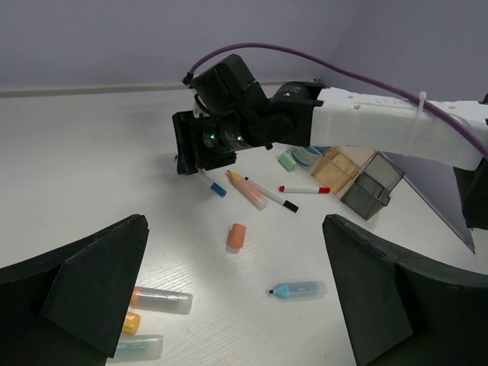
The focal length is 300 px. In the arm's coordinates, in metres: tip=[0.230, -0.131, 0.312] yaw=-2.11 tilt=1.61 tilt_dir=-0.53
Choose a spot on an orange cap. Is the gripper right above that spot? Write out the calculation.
Orange cap: pixel (133, 319)
Going straight down, the gripper lands at: (165, 355)
Gap right in the image ~ -0.047 m
Gap up in the image ~ 0.034 m
Image right, in the arm's axes = (cos(yaw), sin(yaw)) = (cos(-2.11), sin(-2.11)) = (-0.513, -0.858)
Image up, in the arm's axes = (-sin(yaw), cos(yaw)) = (0.858, -0.513)
Move = gap right * image right + gap up * image up = -0.047 * (-0.513, -0.858) + 0.034 * (0.858, -0.513) = (0.053, 0.023) m
Goal = tip + move = (0.230, -0.131) + (0.053, 0.023) = (0.283, -0.108) m
Distance to move = sqrt(0.053**2 + 0.023**2) = 0.058 m
Lined up (within 0.02 m)? 0.058 >= 0.02, so no
